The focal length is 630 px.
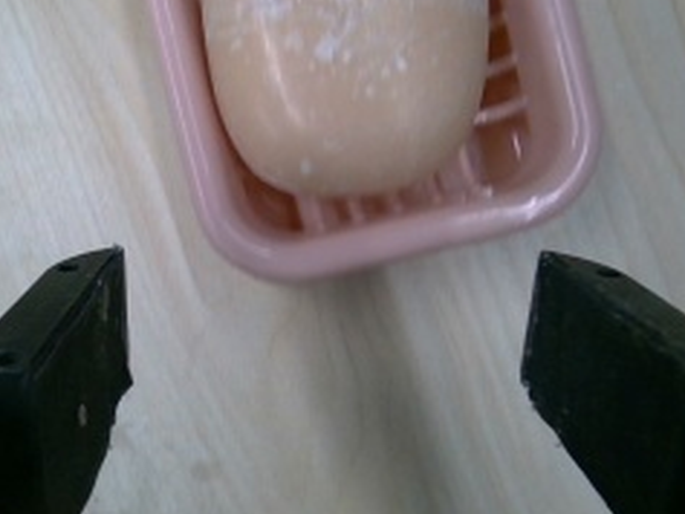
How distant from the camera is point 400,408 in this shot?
0.161 meters

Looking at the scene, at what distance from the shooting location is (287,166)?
121 millimetres

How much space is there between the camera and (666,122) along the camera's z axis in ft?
0.541

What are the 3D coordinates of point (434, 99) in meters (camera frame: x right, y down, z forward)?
(0.017, -0.029, 0.119)

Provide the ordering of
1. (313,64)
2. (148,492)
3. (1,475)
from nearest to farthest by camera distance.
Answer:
1. (1,475)
2. (313,64)
3. (148,492)

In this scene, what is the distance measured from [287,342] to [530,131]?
7.5cm

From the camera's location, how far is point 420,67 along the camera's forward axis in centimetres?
11.7

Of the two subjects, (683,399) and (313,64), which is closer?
(683,399)

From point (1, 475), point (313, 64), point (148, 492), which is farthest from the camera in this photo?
point (148, 492)

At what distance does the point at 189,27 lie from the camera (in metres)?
0.125

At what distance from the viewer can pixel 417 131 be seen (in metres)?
0.119

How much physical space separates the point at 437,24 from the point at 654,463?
8.1 cm

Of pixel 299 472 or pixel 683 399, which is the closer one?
pixel 683 399

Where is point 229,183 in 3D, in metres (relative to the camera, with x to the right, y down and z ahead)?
(-0.023, -0.015, 0.125)

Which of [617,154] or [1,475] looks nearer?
[1,475]

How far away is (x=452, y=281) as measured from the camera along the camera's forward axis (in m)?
0.162

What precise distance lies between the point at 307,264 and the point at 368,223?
15 millimetres

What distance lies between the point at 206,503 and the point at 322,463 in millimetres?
31

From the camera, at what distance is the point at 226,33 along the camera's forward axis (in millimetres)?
118

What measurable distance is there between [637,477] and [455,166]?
0.080 m

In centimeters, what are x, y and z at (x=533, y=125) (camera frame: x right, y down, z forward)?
(4.0, -2.8, 13.9)

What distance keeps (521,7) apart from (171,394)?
0.398ft

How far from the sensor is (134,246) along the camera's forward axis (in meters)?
0.157
